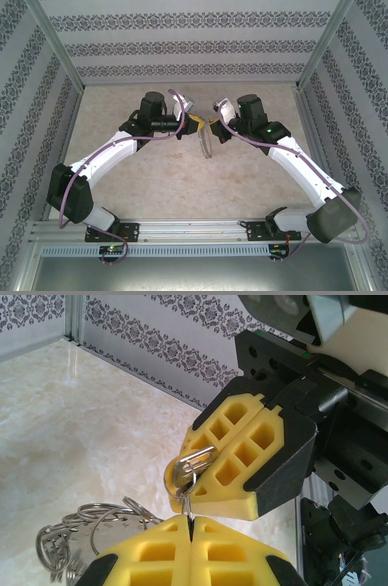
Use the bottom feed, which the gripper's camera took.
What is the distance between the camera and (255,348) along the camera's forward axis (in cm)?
12.9

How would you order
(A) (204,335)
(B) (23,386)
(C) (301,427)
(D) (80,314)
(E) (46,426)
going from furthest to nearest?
(D) (80,314)
(A) (204,335)
(B) (23,386)
(E) (46,426)
(C) (301,427)

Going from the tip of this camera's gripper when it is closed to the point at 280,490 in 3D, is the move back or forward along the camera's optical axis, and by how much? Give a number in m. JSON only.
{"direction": "forward", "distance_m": 0.021}

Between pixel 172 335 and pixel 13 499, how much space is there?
517 mm

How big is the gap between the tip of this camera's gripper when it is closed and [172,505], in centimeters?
3.2

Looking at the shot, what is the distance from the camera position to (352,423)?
0.370 ft

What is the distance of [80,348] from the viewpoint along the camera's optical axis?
672 mm

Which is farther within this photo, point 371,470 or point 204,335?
point 204,335

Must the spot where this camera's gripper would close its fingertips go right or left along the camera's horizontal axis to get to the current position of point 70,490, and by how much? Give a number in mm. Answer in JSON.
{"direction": "left", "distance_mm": 185}

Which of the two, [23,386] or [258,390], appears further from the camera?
[23,386]

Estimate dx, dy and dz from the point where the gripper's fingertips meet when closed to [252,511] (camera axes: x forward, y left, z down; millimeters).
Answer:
(18, -29, -2)

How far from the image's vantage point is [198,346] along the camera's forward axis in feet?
2.07

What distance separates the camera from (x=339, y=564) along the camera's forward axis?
0.44m

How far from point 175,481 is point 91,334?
74.5 centimetres

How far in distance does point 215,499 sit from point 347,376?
82 mm

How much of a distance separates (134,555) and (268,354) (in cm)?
11.0

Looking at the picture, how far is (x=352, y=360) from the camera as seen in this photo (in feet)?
0.35

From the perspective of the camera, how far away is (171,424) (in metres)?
0.56

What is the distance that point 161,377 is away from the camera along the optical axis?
71.8cm

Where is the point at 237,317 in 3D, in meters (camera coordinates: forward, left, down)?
(0.563, -0.113, -0.296)

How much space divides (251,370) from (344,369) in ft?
0.17

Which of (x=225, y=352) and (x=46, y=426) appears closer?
(x=46, y=426)

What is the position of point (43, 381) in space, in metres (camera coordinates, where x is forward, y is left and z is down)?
(0.508, 0.314, -0.133)

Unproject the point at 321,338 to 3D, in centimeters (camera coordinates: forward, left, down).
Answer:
(8.0, -4.5, -3.5)

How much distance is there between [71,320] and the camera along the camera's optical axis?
0.67 metres

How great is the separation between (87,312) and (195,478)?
0.74 metres

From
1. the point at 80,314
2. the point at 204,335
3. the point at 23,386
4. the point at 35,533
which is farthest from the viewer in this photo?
the point at 80,314
